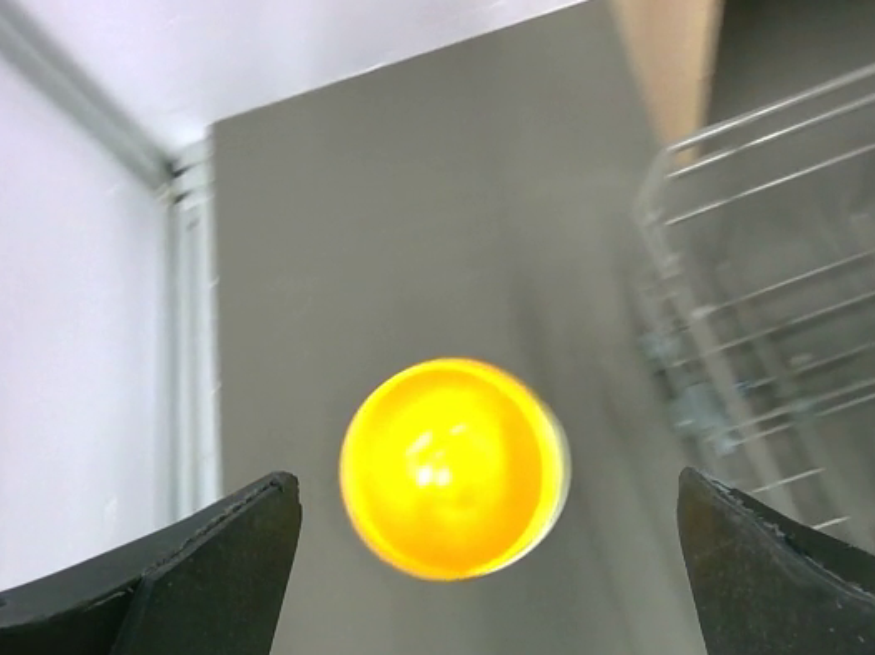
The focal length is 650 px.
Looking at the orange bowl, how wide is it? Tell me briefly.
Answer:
Something like 11.6 cm.
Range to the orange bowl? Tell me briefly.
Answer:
36.1 cm from the camera.
